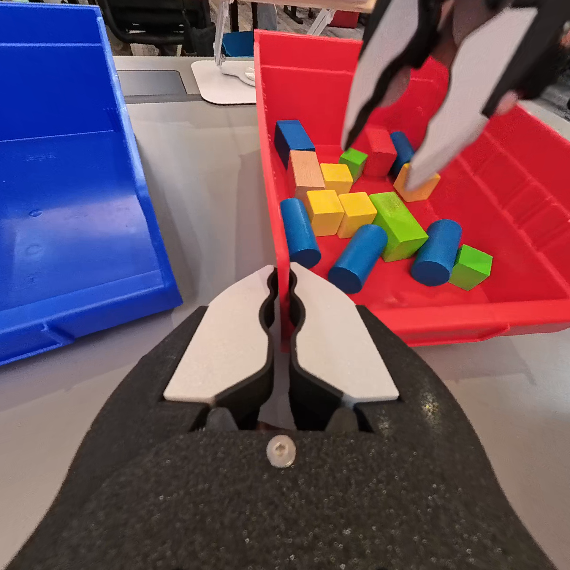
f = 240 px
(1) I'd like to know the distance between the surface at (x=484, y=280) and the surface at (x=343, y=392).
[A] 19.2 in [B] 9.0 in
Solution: B
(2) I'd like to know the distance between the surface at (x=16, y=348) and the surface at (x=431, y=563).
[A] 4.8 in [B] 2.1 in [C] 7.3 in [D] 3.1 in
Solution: C
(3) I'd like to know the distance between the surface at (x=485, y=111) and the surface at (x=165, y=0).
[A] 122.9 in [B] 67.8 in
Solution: B
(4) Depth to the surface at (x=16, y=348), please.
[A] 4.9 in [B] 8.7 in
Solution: A
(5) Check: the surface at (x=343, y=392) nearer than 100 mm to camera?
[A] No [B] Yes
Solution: B
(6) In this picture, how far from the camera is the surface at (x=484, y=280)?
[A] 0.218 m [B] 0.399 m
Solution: A
